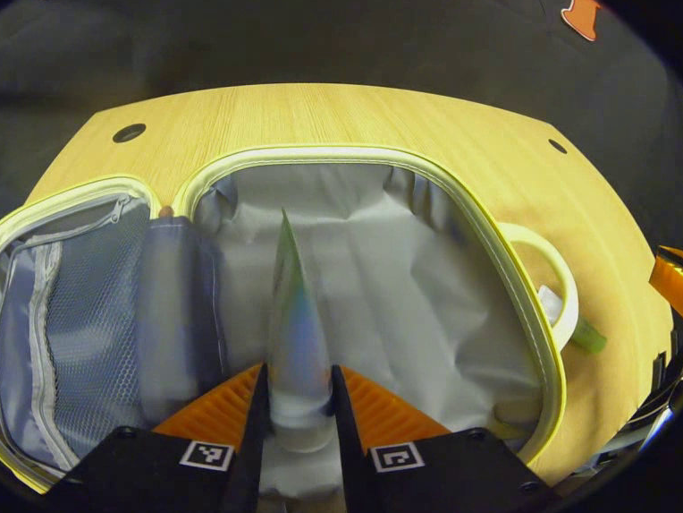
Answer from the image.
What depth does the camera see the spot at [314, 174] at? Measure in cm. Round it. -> 23 cm.
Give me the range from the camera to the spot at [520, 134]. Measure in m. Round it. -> 0.48 m.
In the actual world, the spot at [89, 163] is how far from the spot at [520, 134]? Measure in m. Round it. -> 0.81 m.
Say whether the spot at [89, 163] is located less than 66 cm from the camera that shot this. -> Yes.
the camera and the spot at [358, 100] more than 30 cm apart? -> Yes.
